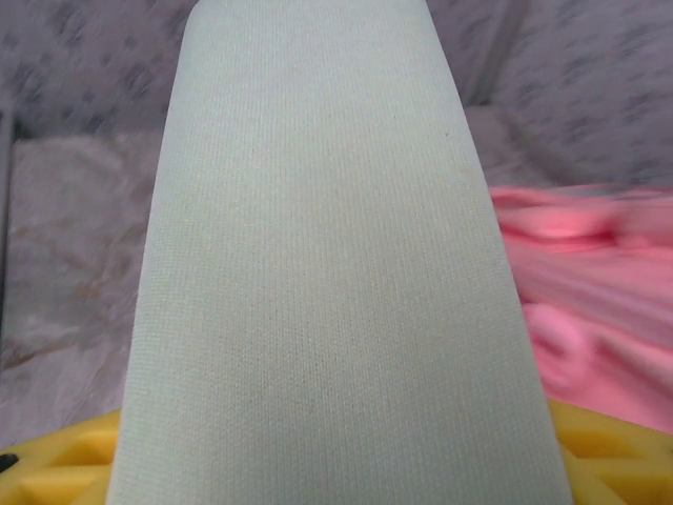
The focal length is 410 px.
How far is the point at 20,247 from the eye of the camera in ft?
1.124

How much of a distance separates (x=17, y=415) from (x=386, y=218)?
0.979ft

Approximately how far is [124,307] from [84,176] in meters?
0.184

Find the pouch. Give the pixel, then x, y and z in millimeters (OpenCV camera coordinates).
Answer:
(326, 274), at (-2, 3, 61)

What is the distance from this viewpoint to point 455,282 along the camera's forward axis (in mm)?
61

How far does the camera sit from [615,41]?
565 mm

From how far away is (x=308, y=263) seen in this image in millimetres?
61

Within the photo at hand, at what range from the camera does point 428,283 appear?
6.1 centimetres

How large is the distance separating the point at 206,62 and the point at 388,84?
3.6 centimetres

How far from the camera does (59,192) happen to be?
0.397m

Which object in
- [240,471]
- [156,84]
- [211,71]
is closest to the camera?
[240,471]

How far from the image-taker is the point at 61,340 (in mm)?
291

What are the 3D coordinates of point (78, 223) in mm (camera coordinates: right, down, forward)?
(-237, -27, 372)

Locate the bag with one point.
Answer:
[589,316]

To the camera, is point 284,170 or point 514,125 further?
point 514,125

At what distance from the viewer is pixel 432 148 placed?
0.235 ft

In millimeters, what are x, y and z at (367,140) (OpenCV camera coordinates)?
(5, -20, 71)

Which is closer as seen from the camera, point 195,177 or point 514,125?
point 195,177

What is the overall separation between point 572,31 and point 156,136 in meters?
0.618
